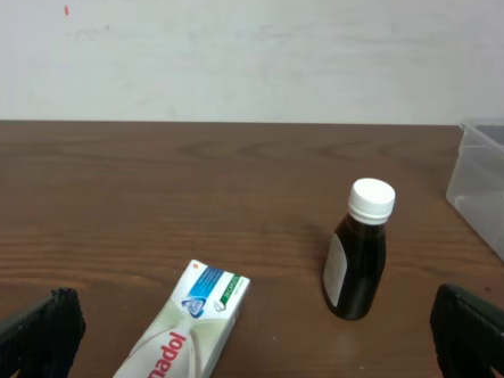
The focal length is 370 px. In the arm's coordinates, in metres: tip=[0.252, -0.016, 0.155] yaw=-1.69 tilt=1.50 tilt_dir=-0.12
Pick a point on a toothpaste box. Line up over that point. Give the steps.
Toothpaste box: at (175, 351)
Spot straight below the gripper: below the image
Offset right in the image: about -0.037 m
Offset up in the image: about 0.078 m
Image right, in the arm's axes = (cos(yaw), sin(yaw)) = (cos(-1.69), sin(-1.69)) = (-0.119, -0.993)
Image up, in the arm's axes = (-sin(yaw), cos(yaw)) = (0.993, -0.119)
Move = offset right * image right + offset up * image up = -0.037 * (-0.119, -0.993) + 0.078 * (0.993, -0.119) = (0.082, 0.027) m
Goal = tip + move = (0.252, -0.016) + (0.082, 0.027) = (0.334, 0.011) m
Distance to move = sqrt(0.082^2 + 0.027^2) = 0.086 m
Lined up before the move (within 0.02 m)? 0.086 >= 0.02, so no
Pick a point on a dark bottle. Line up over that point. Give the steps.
Dark bottle: at (355, 259)
Spot straight below the gripper: below the image
Offset right in the image: about 0.084 m
Offset up in the image: about 0.134 m
Image right, in the arm's axes = (cos(yaw), sin(yaw)) = (cos(-1.69), sin(-1.69)) = (-0.119, -0.993)
Image up, in the arm's axes = (-sin(yaw), cos(yaw)) = (0.993, -0.119)
Move = offset right * image right + offset up * image up = 0.084 * (-0.119, -0.993) + 0.134 * (0.993, -0.119) = (0.123, -0.099) m
Goal = tip + move = (0.252, -0.016) + (0.123, -0.099) = (0.375, -0.115) m
Distance to move = sqrt(0.123^2 + (-0.099)^2) = 0.158 m
Lined up before the move (within 0.02 m)? 0.158 >= 0.02, so no
